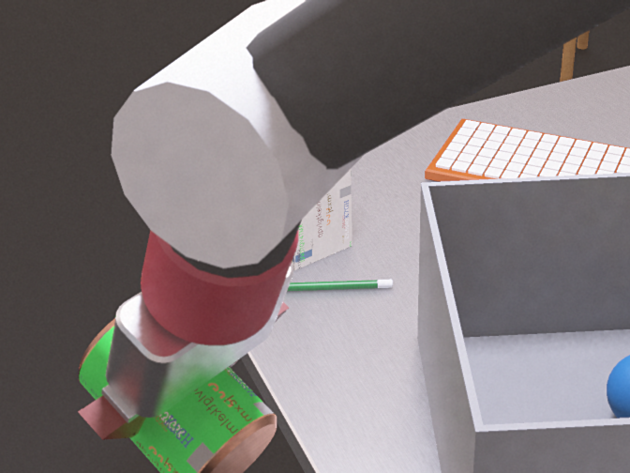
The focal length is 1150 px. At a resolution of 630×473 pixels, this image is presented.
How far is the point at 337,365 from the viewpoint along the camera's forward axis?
104.3 centimetres

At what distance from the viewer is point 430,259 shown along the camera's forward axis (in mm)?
930

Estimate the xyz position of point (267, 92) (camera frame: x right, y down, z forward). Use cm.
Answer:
(-1.9, -5.9, 46.8)

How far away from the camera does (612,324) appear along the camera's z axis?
1064mm

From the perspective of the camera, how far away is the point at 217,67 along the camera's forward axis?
0.472 m

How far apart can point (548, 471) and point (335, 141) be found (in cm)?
36.9

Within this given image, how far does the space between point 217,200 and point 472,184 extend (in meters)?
0.518

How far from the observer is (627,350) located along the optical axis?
3.423ft

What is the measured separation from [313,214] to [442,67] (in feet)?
2.345

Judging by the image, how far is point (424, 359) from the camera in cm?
102.0

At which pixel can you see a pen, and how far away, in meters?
(340, 284), 1.132 meters

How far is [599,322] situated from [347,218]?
0.273 metres

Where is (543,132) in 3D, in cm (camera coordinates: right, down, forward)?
(26.8, -12.2, 135.4)

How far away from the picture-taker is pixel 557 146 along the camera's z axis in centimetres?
132.0

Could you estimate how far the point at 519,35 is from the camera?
0.416 m
